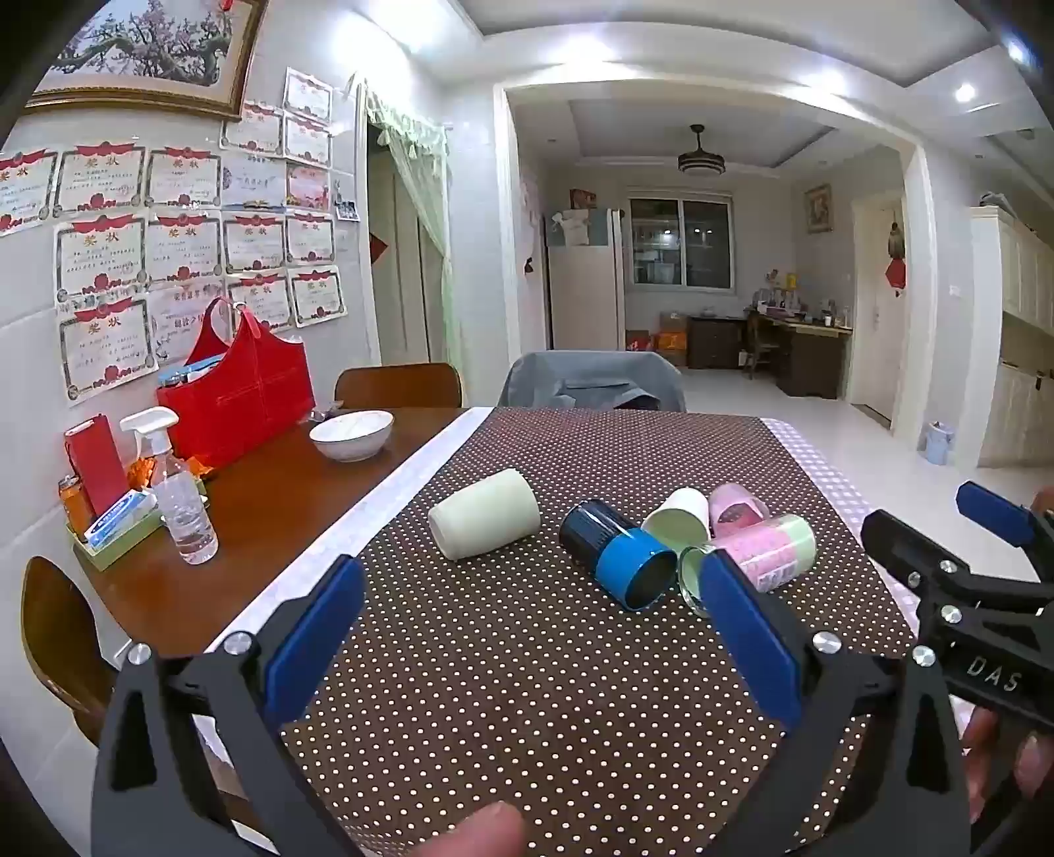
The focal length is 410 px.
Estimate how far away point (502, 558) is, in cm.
42.2
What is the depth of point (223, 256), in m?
0.793
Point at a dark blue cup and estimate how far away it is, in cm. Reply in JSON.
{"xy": [618, 554], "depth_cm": 32.9}
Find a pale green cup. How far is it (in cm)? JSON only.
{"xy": [484, 522], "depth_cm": 40.5}
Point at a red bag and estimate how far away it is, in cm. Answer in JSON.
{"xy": [241, 389], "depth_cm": 73.9}
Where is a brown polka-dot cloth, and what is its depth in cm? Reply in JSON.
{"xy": [527, 659], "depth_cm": 29.2}
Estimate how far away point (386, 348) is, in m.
2.415
